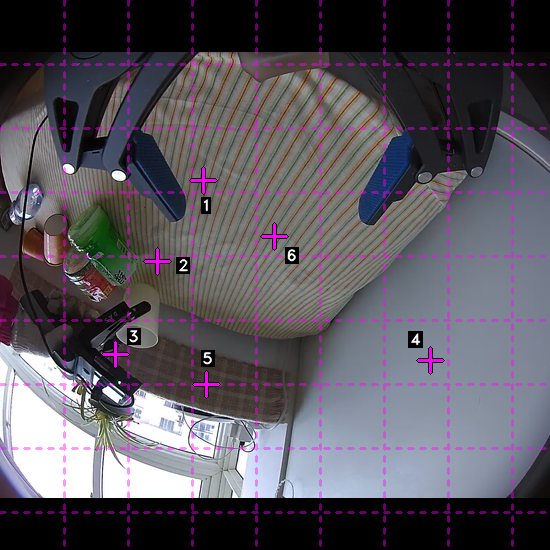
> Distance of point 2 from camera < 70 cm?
Yes
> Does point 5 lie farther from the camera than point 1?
Yes
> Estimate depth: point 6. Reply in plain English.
From the viewpoint of this photo, point 6 is 22.5 cm away.
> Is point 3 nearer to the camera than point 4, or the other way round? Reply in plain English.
Comparing point 4 and point 3, the smaller distance from the camera belongs to point 4.
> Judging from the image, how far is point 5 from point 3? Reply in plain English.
The 3D distance between point 5 and point 3 comes to 21.8 cm.
